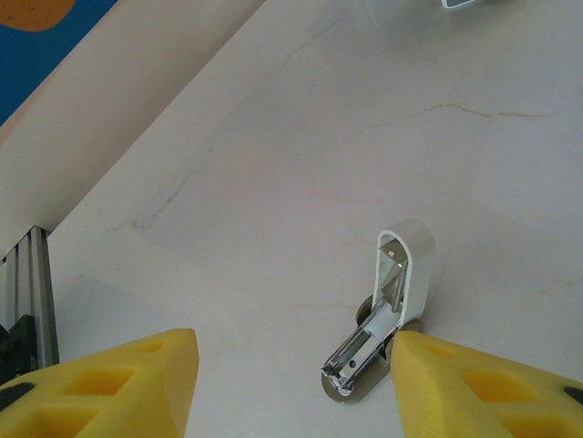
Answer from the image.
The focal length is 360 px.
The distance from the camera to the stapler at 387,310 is 19 centimeters.
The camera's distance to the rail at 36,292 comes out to 46 centimeters.
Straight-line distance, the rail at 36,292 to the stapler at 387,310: 47 centimeters.
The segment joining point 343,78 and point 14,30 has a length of 45 centimeters.
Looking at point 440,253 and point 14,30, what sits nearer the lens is point 440,253.
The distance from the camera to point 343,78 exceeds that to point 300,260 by 8 centimeters.
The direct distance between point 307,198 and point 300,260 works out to 6 centimeters.
